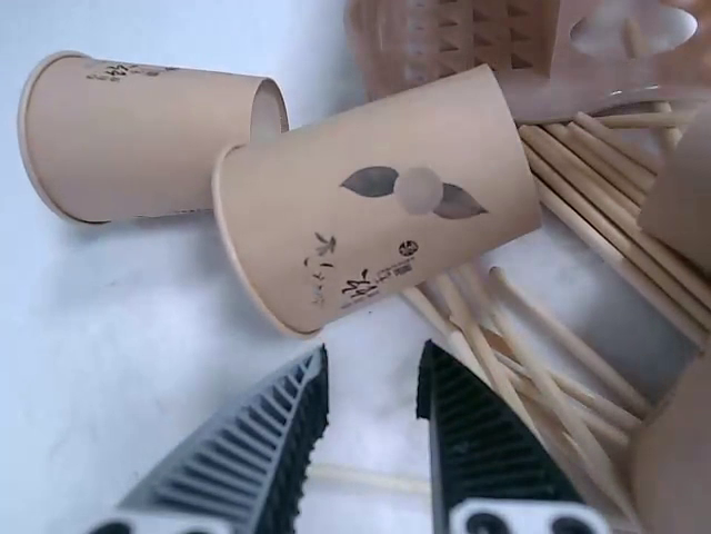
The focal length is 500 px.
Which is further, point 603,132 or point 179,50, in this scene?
point 179,50

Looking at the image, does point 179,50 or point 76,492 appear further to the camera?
point 179,50

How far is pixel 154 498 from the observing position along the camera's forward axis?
8.0 centimetres

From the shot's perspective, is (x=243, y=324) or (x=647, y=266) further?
(x=243, y=324)

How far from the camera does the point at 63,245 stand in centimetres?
23.8

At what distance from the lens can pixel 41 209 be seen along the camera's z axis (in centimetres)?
25.0

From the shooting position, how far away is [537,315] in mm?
176

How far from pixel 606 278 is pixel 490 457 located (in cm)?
11.1

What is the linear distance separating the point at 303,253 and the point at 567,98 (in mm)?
135

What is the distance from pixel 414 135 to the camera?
13.5 cm

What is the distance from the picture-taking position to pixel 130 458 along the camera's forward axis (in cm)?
19.2

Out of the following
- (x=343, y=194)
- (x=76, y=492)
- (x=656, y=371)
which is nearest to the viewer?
(x=343, y=194)

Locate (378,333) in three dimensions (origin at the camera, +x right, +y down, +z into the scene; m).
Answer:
(0.008, 0.025, 0.187)

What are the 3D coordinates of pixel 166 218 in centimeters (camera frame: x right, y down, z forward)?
(-8.7, -2.2, 22.9)

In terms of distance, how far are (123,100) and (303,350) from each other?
0.112 m

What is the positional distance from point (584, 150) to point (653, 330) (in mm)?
71

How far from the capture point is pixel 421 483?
0.165 meters

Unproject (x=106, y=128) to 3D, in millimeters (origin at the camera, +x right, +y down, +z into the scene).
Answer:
(-89, -49, 180)

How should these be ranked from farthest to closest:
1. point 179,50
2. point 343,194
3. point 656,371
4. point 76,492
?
point 179,50, point 76,492, point 656,371, point 343,194

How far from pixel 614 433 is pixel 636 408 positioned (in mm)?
11

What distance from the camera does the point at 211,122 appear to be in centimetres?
17.9

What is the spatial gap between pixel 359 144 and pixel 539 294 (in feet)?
0.288

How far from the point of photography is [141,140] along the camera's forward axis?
18.0 centimetres
